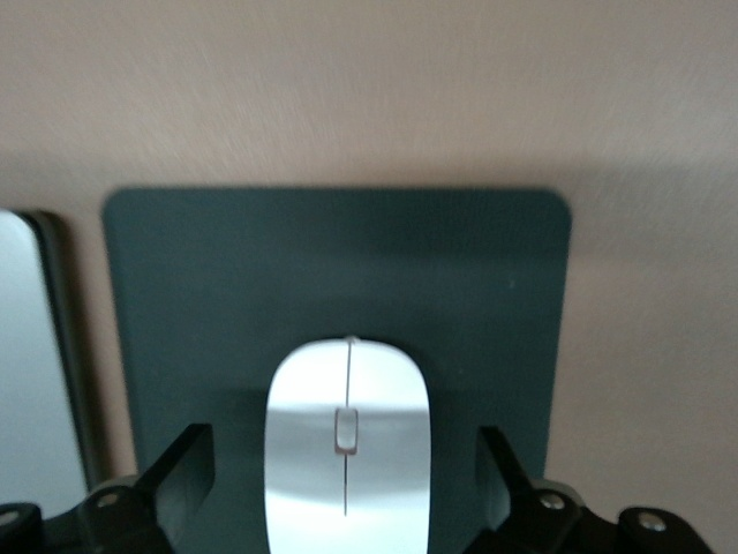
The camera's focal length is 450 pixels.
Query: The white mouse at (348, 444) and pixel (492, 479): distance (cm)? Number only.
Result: 5.0
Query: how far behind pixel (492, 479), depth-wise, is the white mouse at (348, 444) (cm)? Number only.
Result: 2.6
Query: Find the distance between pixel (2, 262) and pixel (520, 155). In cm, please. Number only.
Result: 18.0
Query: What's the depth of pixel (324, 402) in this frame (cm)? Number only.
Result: 15.5
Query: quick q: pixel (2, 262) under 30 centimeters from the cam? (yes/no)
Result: Yes.
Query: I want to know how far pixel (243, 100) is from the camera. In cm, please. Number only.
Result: 14.8
